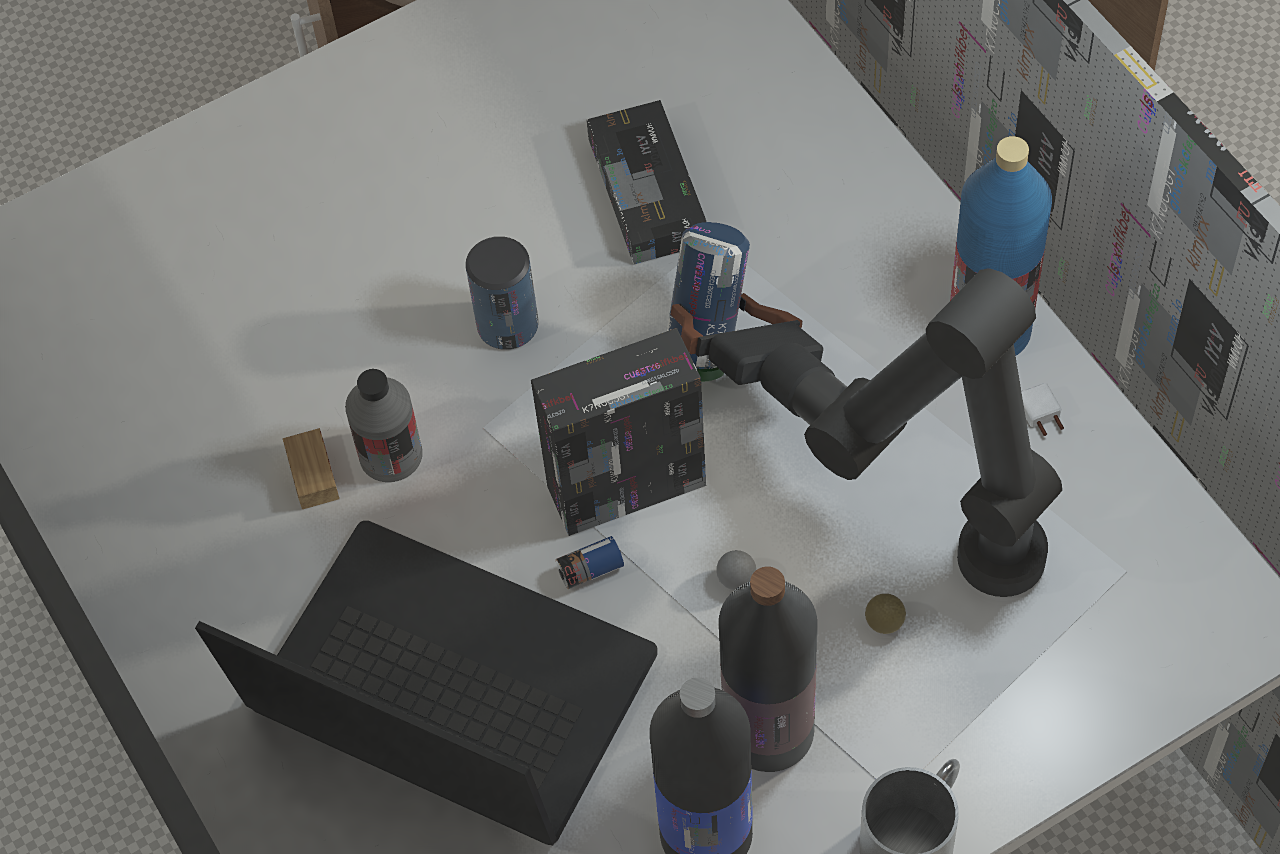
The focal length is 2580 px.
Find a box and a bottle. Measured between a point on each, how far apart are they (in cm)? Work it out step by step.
Box: at (645, 179), depth ≈ 278.3 cm
Bottle: at (1004, 222), depth ≈ 248.4 cm
Offset in the image plane ≈ 35.2 cm
Depth offset = 278.3 - 248.4 = 29.9 cm
Straight-line distance = sqrt(offset in the image plane^2 + depth offset^2) = sqrt(35.2^2 + 29.9^2) = 46.2 cm
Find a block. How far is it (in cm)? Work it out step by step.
Pixel: (310, 468)
Edges: (301, 433), (320, 504)
Span in pixels = sqrt((320 - 301)^2 + (504 - 433)^2) = 73 px
Physical span ≈ 7.9 cm
Distance = focal length * physical span / span in pixels = 2580 * 7.9 / 73 = 279.2 cm
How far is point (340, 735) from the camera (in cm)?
243.8
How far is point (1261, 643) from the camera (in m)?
2.512
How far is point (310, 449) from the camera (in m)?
2.641
